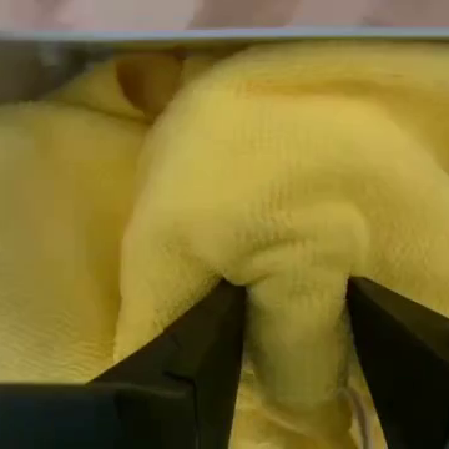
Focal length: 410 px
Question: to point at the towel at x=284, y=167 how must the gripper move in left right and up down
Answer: Left: 0.4 centimetres and up: 3.7 centimetres.

